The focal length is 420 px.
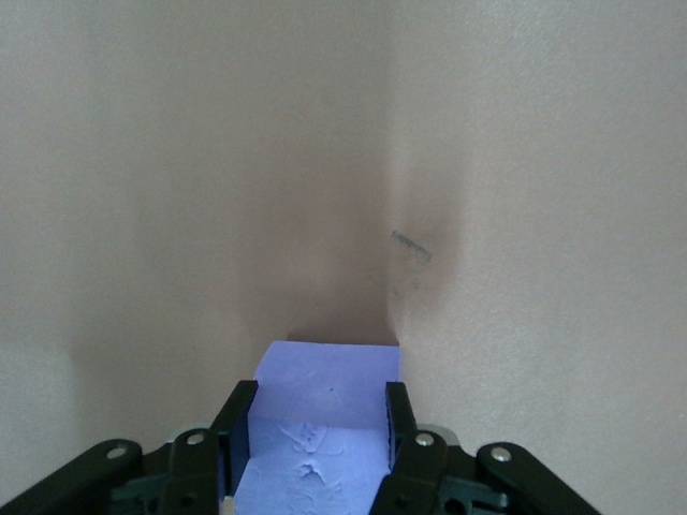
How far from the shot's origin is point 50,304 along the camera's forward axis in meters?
0.215

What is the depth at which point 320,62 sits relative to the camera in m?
0.171

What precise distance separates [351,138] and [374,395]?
10.3 cm

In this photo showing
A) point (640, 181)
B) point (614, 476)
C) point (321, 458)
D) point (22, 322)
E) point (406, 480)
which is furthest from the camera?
point (22, 322)

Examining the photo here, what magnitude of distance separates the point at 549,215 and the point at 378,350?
0.090m

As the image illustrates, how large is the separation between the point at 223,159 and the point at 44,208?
0.325ft

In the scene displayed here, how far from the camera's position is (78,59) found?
18.7 cm

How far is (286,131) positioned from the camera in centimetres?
17.9

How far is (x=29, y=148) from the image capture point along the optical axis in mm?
199

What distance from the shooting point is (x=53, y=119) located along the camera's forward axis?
0.638 ft

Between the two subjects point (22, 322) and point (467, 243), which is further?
point (22, 322)

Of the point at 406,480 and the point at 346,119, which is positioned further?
the point at 346,119

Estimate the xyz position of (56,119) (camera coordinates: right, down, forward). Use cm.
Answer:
(-13.7, -6.7, 19.4)

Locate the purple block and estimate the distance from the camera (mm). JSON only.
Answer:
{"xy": [322, 413], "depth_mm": 140}

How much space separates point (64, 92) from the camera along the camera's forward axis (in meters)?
0.191

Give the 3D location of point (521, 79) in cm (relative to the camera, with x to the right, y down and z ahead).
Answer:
(6.8, -7.1, 16.1)

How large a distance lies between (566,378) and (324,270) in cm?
11.6

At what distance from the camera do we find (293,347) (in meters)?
0.181
